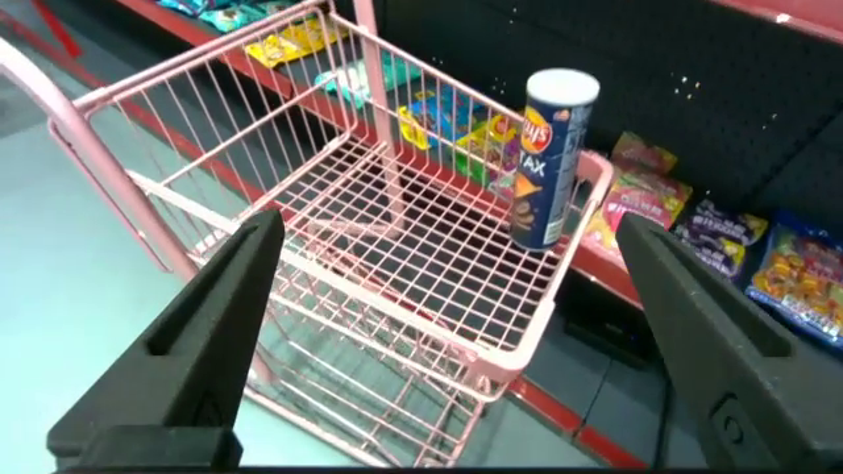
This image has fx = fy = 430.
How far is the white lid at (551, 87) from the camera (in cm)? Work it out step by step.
Real size ≈ 6.8 cm
Endpoints: (527, 87), (598, 87)
Size in the image = 598 - 527 = 71 px
Distance from the camera = focal length * real size / size in the image = 430 * 6.8 / 71 = 41.2 cm
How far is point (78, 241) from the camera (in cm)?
123.4
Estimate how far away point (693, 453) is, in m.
0.90
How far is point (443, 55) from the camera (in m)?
0.96
